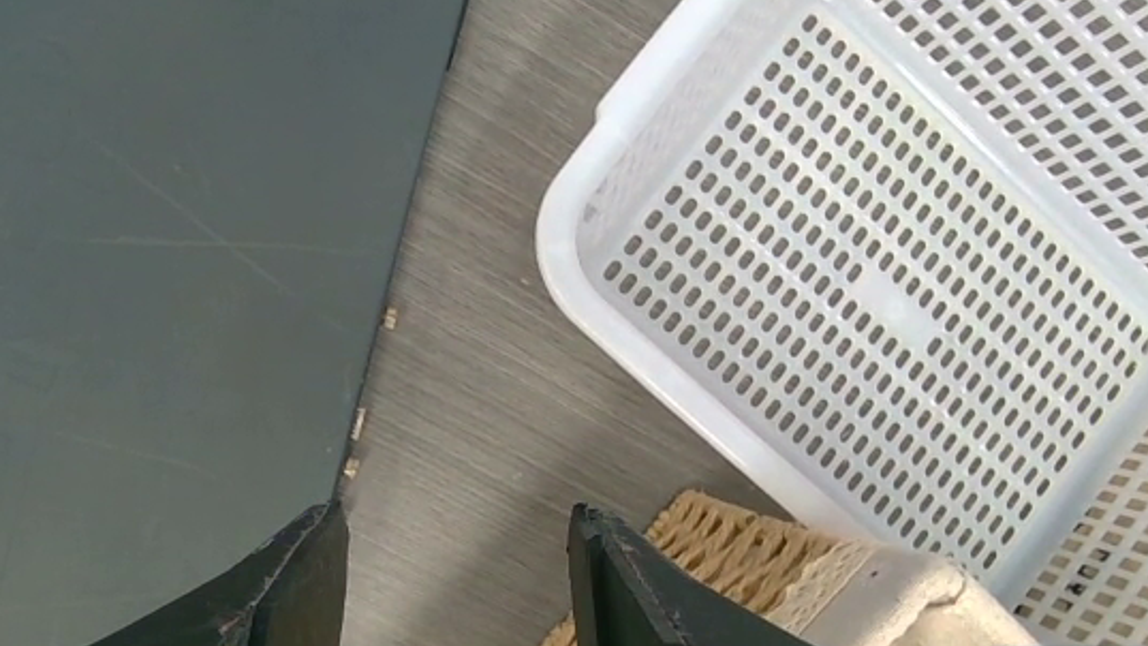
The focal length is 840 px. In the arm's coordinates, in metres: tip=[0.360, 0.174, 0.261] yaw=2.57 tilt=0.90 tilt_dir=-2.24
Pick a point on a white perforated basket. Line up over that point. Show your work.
White perforated basket: pixel (851, 217)
Spot straight below the gripper: (401, 470)
Gap right in the image: about 0.220 m
Gap up in the image: about 0.127 m
Image right, in the arm's axes = (cos(yaw), sin(yaw)) = (cos(2.57), sin(2.57)) = (-0.841, 0.541)
Image up, in the arm's axes = (-sin(yaw), cos(yaw)) = (-0.541, -0.841)
Move = gap right * image right + gap up * image up = 0.220 * (-0.841, 0.541) + 0.127 * (-0.541, -0.841) = (-0.254, 0.012) m
Target = tip + move = (0.360, 0.174) + (-0.254, 0.012) = (0.106, 0.186) m
Distance to move = sqrt((-0.254)^2 + 0.012^2) = 0.254 m
Lined up before moving (within 0.02 m)? 0.254 >= 0.02, so no
